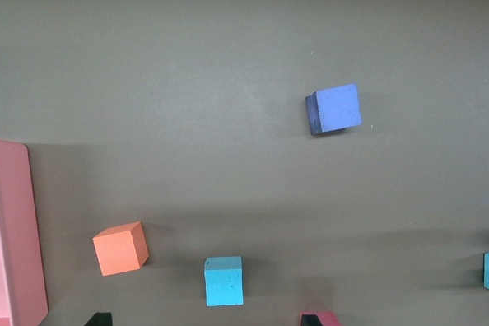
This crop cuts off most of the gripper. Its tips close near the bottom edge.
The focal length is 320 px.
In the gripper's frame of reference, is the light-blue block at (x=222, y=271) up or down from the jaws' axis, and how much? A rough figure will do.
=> Shift 3 inches down.
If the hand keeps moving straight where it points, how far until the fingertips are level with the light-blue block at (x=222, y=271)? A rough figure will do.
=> 12 inches or so.
